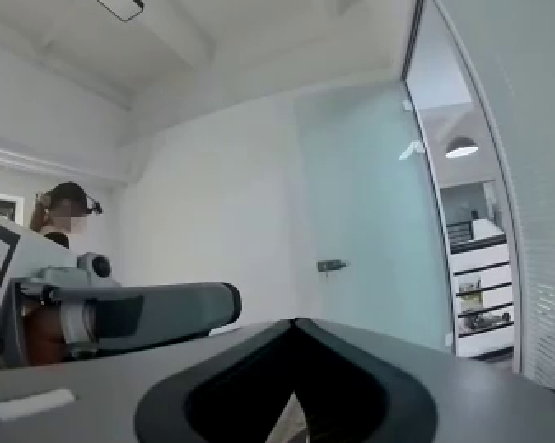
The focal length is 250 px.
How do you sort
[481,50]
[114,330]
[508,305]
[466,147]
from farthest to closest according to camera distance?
1. [466,147]
2. [508,305]
3. [481,50]
4. [114,330]

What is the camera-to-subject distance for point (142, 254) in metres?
2.477

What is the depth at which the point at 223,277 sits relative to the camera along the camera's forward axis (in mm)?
2136

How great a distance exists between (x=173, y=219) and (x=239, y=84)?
4.936 ft

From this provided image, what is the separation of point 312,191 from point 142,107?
2445 mm

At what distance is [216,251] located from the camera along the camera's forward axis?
2173 millimetres

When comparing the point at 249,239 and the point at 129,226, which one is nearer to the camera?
the point at 249,239

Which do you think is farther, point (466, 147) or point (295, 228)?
point (466, 147)

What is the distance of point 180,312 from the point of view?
4.93 inches

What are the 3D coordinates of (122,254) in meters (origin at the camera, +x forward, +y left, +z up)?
(2.581, 1.732, -0.389)

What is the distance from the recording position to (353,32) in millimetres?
2001

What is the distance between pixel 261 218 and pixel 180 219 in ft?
2.782

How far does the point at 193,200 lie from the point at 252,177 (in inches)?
25.10

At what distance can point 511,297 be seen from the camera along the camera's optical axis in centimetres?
165.8

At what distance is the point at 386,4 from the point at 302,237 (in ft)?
6.448

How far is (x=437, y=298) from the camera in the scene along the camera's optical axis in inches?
61.42

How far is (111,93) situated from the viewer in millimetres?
2609

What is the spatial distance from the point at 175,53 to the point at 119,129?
117.2cm

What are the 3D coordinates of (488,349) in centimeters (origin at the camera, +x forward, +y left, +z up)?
(163.3, -180.7, -118.4)

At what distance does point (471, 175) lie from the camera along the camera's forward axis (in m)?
2.921

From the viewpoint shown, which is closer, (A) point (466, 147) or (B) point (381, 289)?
(B) point (381, 289)

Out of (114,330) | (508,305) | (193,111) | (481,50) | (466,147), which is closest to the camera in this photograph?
(114,330)

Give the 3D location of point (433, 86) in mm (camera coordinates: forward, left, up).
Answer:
(1689, -1328, 1142)
